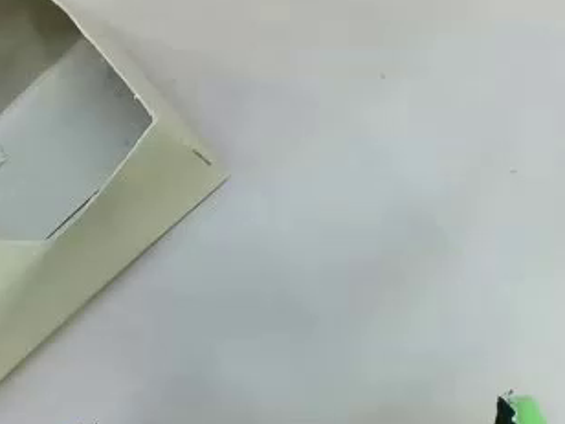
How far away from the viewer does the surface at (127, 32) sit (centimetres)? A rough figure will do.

The camera is 26 centimetres from the surface at (127, 32).

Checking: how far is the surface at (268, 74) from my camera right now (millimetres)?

About 248 millimetres.

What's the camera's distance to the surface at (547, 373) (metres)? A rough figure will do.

Roughly 0.22 metres.

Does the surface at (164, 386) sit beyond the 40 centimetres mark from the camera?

nope

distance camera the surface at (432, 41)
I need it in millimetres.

Depth: 243 millimetres.

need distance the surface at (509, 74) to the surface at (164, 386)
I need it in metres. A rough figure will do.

Around 0.17 metres.

